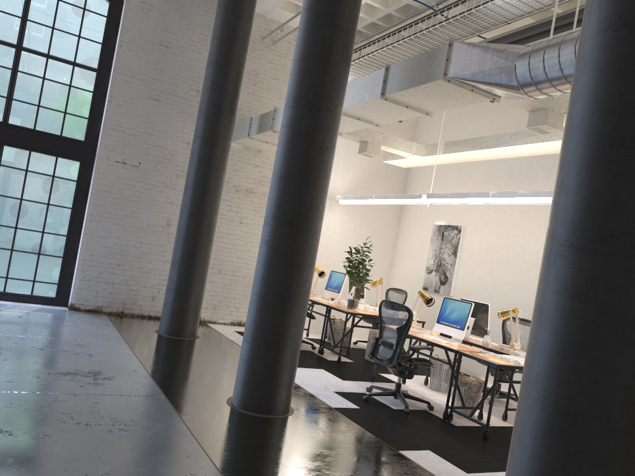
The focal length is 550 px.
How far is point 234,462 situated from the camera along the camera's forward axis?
359 centimetres

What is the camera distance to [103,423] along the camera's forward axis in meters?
3.87

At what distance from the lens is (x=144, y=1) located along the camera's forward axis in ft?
27.2

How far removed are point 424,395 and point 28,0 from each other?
765cm

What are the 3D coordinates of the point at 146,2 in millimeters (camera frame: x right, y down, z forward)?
(-2578, -3688, 8296)

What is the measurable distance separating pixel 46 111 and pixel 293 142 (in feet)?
16.8

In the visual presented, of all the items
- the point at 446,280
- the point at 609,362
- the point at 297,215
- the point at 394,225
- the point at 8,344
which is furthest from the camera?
the point at 394,225

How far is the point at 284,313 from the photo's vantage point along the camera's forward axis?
15.5ft

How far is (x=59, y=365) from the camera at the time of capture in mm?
5105

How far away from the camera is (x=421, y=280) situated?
991cm

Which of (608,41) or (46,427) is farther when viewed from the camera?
(46,427)

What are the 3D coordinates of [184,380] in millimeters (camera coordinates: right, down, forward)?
(-1300, 1308, 5372)

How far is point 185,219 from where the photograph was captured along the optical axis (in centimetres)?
748

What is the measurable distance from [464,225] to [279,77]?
3.99 metres

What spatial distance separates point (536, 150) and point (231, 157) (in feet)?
15.7

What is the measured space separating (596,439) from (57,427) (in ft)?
10.6

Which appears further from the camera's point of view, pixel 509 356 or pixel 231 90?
pixel 231 90

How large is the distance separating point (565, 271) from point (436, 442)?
310 centimetres

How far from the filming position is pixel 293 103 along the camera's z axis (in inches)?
189

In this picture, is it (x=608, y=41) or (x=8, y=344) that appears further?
(x=8, y=344)

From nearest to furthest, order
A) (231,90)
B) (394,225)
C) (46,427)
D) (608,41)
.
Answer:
1. (608,41)
2. (46,427)
3. (231,90)
4. (394,225)

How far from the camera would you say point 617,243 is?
2.03 metres

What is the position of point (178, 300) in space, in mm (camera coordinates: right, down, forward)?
(-1882, 728, 7434)
